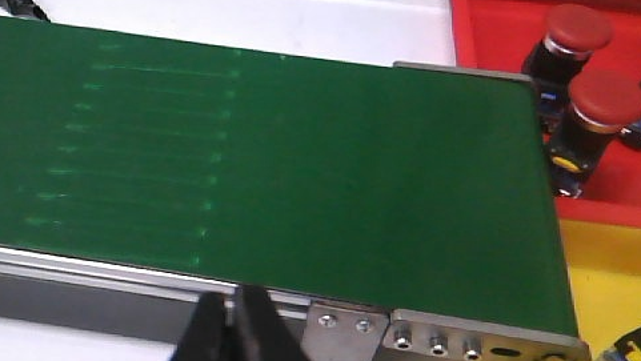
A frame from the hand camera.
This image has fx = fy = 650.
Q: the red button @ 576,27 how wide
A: 3.6 centimeters.
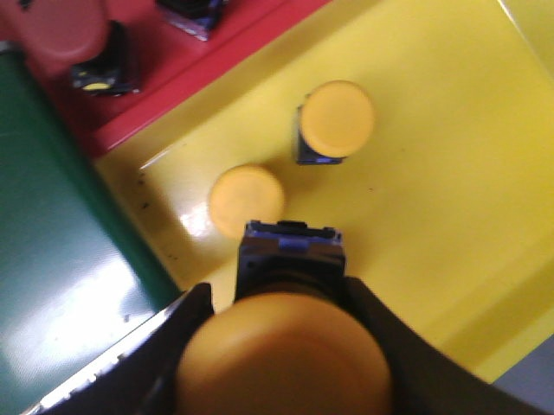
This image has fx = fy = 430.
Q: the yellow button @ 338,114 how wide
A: 3.9 centimeters.
